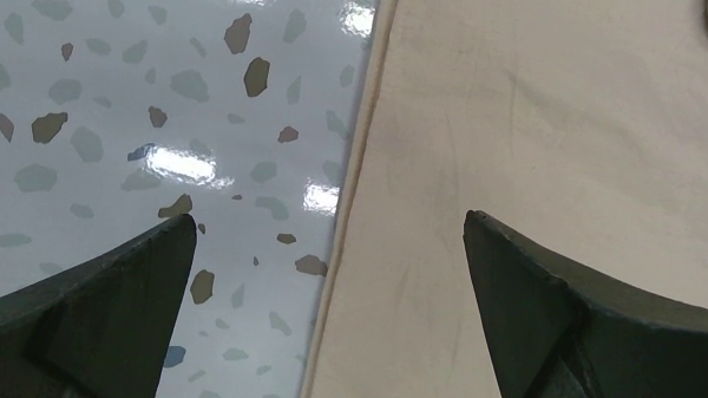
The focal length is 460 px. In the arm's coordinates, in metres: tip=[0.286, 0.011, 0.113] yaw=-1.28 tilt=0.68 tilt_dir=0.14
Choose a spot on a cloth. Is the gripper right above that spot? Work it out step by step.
Cloth: at (545, 82)
Spot straight below the gripper: (314, 155)
Error right in the image ~ 0.129 m
Error up in the image ~ 0.040 m
Image right, in the arm's axes = (cos(yaw), sin(yaw)) = (cos(-1.28), sin(-1.28)) = (0.287, -0.958)
Image up, in the arm's axes = (-sin(yaw), cos(yaw)) = (0.958, 0.287)
Move = error right * image right + error up * image up = 0.129 * (0.287, -0.958) + 0.040 * (0.958, 0.287) = (0.075, -0.112) m
Target = tip + move = (0.286, 0.011) + (0.075, -0.112) = (0.361, -0.101) m
Distance to move = sqrt(0.075**2 + (-0.112)**2) = 0.135 m
Lined up (within 0.02 m)? 0.135 >= 0.02, so no
